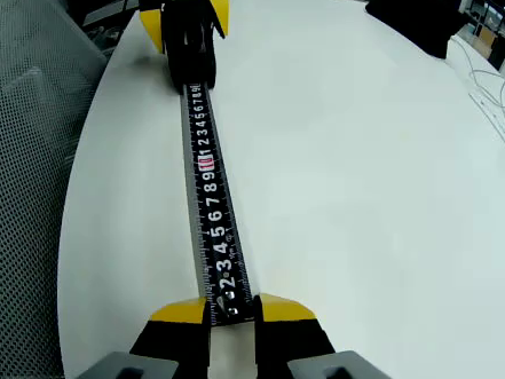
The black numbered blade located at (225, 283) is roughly 1.0 inches across.
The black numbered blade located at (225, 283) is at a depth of 4.8 inches.
